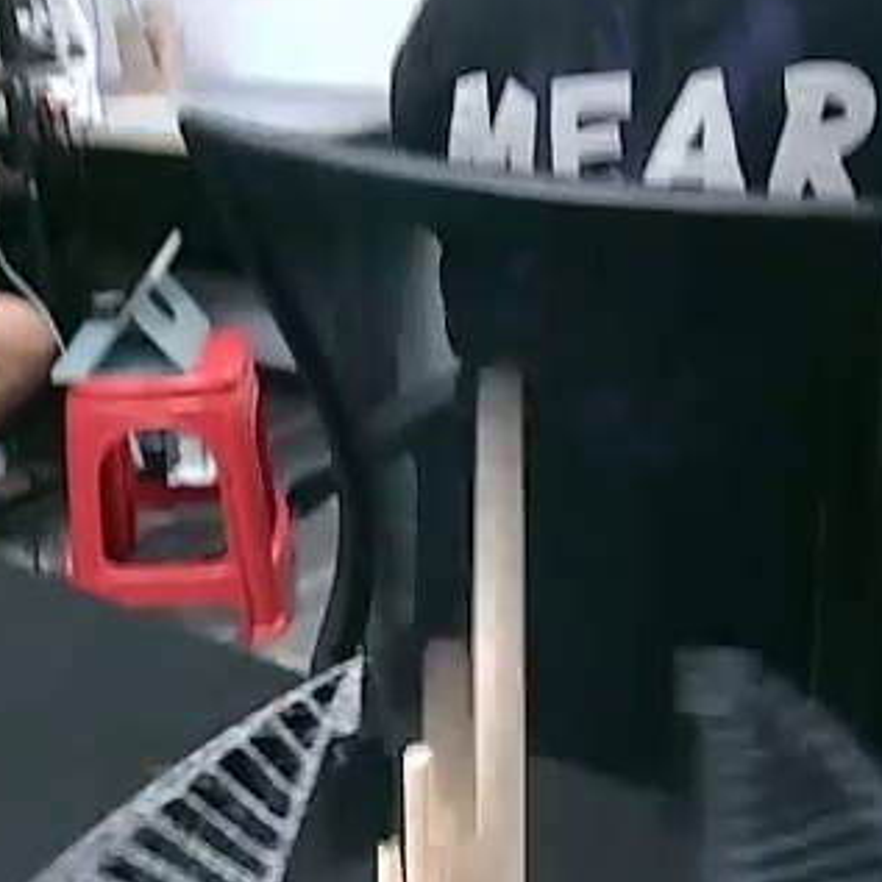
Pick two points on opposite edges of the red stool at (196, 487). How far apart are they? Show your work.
Actual size ≈ 27.2 cm
Opposite edges: (68, 492), (273, 485)
Size in the image = √((273 − 68)² + (492 − 485)²) = 205 px
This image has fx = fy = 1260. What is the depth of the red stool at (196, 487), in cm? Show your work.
Depth = focal length × actual size / size in the image = 1260 × 27.2 / 205 = 167.2 cm
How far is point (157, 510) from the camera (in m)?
1.957
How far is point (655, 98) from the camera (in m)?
0.642
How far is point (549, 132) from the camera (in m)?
0.672
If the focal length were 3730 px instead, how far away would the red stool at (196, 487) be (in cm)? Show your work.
Depth = focal length × actual size / size in the image = 3730 × 27.2 / 205 = 494.9 cm
